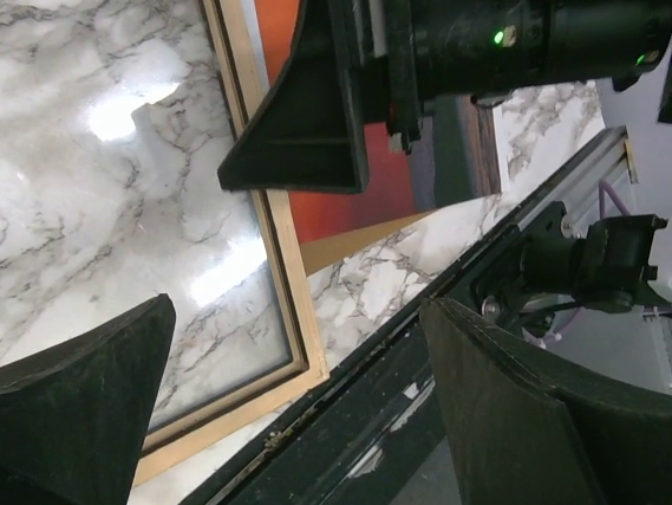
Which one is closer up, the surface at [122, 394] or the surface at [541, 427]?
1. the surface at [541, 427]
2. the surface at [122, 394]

1. the surface at [541, 427]

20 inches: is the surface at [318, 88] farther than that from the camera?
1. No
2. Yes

1. No

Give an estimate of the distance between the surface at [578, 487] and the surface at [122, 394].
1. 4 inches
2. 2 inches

1. 4 inches

